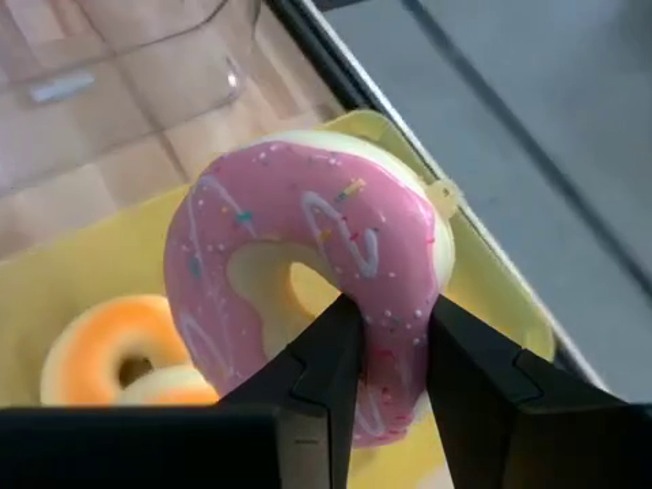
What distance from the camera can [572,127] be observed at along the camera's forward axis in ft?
5.604

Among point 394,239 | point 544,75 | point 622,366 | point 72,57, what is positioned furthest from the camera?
point 544,75

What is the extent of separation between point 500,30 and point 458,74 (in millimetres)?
370

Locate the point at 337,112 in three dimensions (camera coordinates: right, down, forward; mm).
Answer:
(10, -106, 354)

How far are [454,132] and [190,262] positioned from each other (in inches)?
63.23

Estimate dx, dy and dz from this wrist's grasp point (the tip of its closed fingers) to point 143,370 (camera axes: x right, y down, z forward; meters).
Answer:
(-0.115, 0.049, 0.133)

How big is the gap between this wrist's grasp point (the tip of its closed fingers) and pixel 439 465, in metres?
0.191

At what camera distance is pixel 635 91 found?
1868mm

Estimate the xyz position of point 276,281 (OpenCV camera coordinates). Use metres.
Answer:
(-0.013, 0.010, 0.119)

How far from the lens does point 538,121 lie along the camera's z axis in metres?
1.682

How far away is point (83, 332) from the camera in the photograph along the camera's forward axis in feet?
0.759

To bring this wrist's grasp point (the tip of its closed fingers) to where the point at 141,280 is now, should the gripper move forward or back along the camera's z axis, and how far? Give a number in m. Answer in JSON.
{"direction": "forward", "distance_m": 0.163}

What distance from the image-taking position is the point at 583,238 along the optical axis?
150.0cm

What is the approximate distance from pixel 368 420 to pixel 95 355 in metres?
0.180

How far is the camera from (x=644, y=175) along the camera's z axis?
5.512 feet

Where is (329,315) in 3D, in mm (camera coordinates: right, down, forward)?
(1, 14, 91)

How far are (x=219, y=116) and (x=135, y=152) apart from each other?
65 mm

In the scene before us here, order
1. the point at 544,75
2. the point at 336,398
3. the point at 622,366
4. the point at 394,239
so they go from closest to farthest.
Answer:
the point at 336,398, the point at 394,239, the point at 622,366, the point at 544,75

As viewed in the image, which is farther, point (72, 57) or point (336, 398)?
point (72, 57)

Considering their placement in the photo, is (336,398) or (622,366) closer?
(336,398)

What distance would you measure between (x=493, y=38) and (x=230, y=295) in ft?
6.758

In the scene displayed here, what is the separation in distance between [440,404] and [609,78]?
2304 millimetres

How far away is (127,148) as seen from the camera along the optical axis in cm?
30.9

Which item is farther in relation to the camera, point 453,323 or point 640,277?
point 640,277

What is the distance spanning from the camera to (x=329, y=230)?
0.322 feet

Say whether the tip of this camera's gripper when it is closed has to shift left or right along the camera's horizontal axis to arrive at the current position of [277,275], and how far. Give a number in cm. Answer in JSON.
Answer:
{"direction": "left", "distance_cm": 3.1}

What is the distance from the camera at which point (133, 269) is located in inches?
10.44
